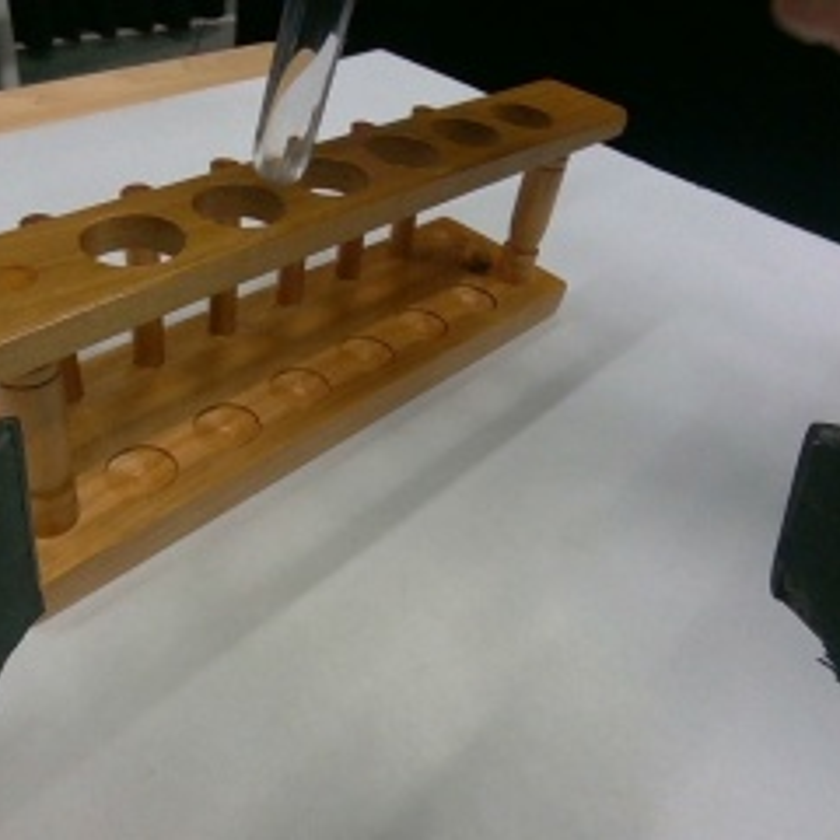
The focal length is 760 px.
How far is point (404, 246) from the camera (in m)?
0.311
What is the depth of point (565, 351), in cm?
30.4
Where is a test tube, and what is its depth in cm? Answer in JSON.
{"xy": [292, 141], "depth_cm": 17.5}
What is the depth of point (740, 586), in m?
0.225
